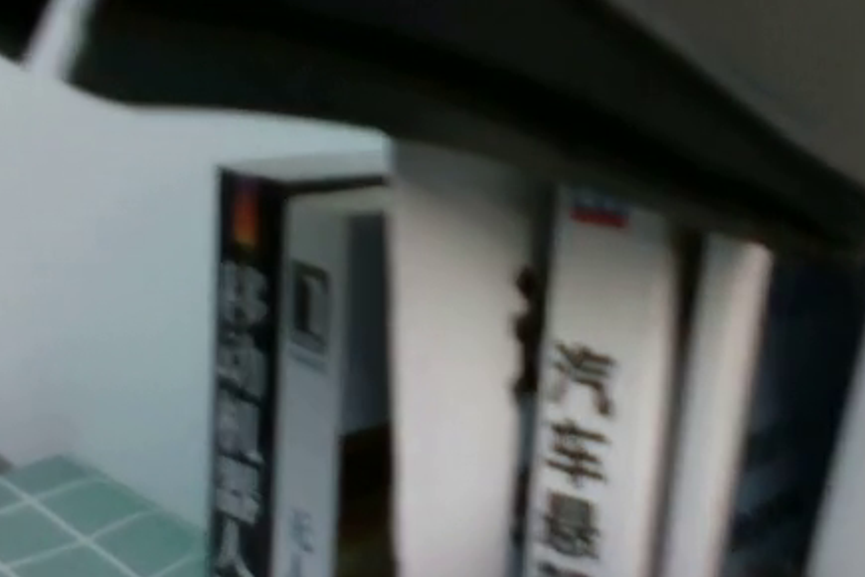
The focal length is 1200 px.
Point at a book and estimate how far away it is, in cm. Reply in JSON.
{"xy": [611, 323], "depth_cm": 13.2}
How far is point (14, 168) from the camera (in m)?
0.617
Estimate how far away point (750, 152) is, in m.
0.100
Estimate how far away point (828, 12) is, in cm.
9.9
